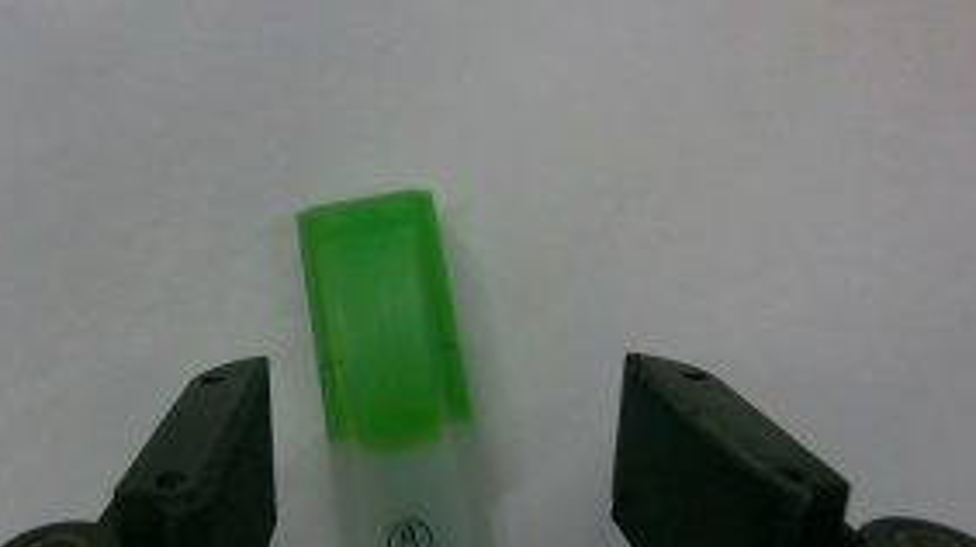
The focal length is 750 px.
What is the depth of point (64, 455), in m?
0.140
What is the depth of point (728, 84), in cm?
14.0
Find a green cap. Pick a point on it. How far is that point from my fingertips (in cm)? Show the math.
Where the fingertips would meet: at (455, 403), depth ~ 11.2 cm
Green cap: at (389, 365), depth ~ 13.2 cm
Ahead = object depth - fingertip depth = 13.2 - 11.2 = 2.0 cm
Right of the fingertips ~ -1.0 cm
Down from the fingertips ~ -0.6 cm
Total distance = sqrt(ahead**2 + right**2 + down**2) = sqrt(2.0**2 + (-1.0)**2 + (-0.6)**2) = 2.3 cm
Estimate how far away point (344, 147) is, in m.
0.143
